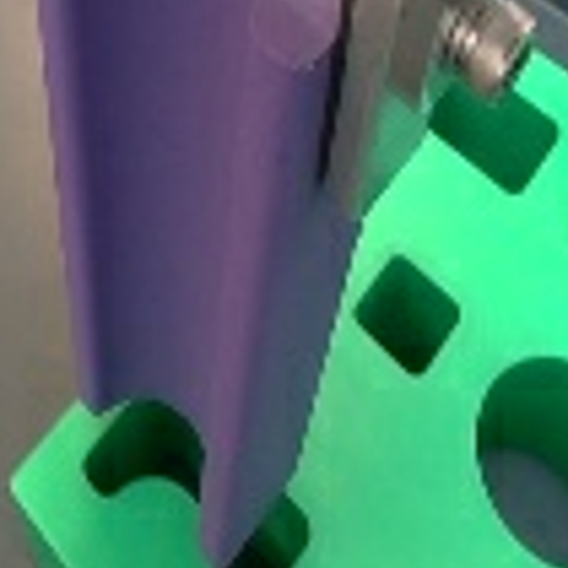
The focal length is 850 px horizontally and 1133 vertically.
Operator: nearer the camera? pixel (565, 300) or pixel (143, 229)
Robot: pixel (143, 229)
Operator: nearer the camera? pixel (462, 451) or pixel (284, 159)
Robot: pixel (284, 159)
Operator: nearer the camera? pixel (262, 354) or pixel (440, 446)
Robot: pixel (262, 354)
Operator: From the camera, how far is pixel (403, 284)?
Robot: 0.302 m
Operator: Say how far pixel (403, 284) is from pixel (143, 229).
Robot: 0.138 m
